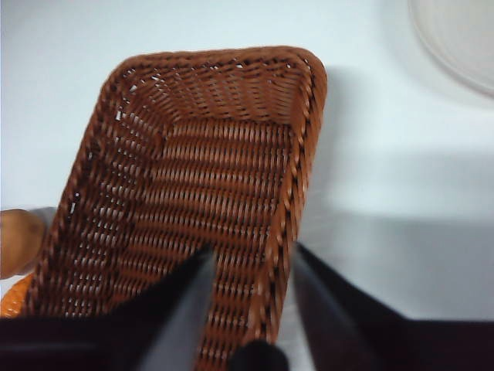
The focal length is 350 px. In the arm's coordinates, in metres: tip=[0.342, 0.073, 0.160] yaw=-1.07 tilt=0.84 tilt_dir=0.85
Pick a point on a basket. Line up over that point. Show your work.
Basket: at (193, 162)
Going straight down, the gripper lands at: (317, 290)
Gap right in the image: about -0.102 m
Gap up in the image: about 0.112 m
Image right, in the arm's axes = (cos(yaw), sin(yaw)) = (cos(-1.07), sin(-1.07)) = (0.480, -0.877)
Image up, in the arm's axes = (-sin(yaw), cos(yaw)) = (0.877, 0.480)
Move = gap right * image right + gap up * image up = -0.102 * (0.480, -0.877) + 0.112 * (0.877, 0.480) = (0.049, 0.143) m
Target = tip + move = (0.342, 0.073) + (0.049, 0.143) = (0.391, 0.216) m
Distance to move = sqrt(0.049^2 + 0.143^2) = 0.151 m
Lined up before moving (within 0.02 m)? 0.151 >= 0.02, so no
